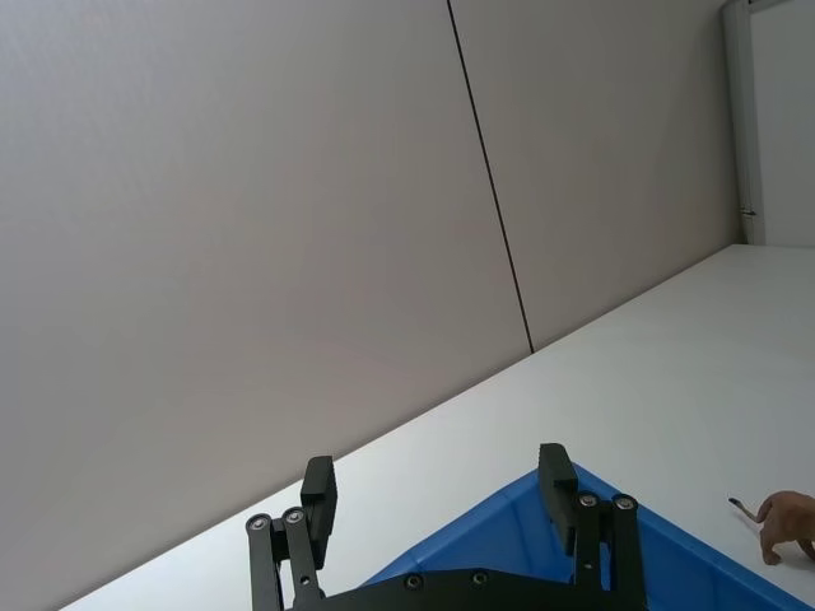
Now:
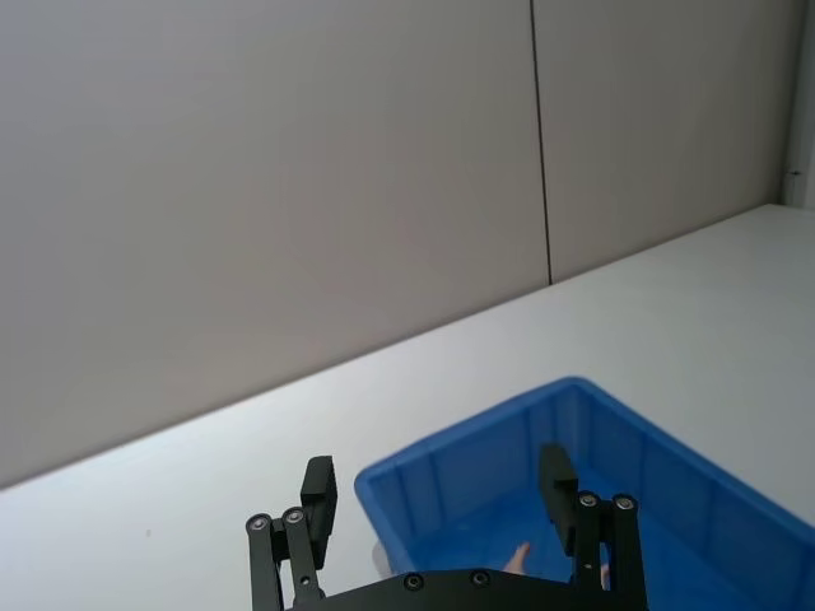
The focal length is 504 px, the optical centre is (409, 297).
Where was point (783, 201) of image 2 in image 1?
[746, 241]
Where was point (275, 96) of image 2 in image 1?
[237, 211]
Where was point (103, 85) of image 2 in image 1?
[68, 224]
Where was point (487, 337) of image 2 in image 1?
[474, 417]
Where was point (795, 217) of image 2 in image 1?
[759, 254]
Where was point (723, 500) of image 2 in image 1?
[725, 588]
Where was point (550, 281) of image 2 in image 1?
[532, 349]
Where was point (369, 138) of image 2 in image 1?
[333, 237]
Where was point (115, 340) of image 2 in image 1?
[92, 472]
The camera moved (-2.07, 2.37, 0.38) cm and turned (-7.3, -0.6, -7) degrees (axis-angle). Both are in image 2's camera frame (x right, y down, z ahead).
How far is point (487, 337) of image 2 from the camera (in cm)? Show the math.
Same point in image 1: (474, 417)
Lens distortion: small
Without the rotation = (474, 417) rotated by (7.3, 0.6, 7) degrees = (467, 358)
Disparity in y = 358 - 337 = 21 px
Pixels from centre = 358 - 297 = 61 px
Depth = (focal length × move down - pixels from centre × move ahead) / disparity = (504 × 2.37 - 61 × 0.38) / 21 = (1194.48 - 23.18) / 21 = 1171.3 / 21 = 55.8 cm
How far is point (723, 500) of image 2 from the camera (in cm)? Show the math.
Same point in image 1: (725, 588)
Lens distortion: small
Without the rotation = (725, 588) rotated by (7.3, 0.6, 7) degrees = (679, 543)
Disparity in x = 679 - 723 = -44 px
Pixels from centre = 679 - 409 = 270 px
Depth = (focal length × move right - pixels from centre × move ahead) / disparity = (504 × (-2.07) - 270 × 0.38) / (-44) = (-1043.28 - 102.6) / (-44) = -1145.88 / (-44) = 26.0 cm
